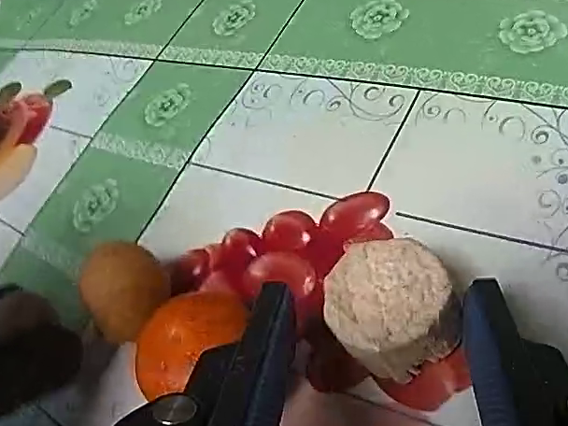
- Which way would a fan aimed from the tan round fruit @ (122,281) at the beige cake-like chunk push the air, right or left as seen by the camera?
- Right
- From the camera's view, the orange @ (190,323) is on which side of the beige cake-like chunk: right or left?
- Left
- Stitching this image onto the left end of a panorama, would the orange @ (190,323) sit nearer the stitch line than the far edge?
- No
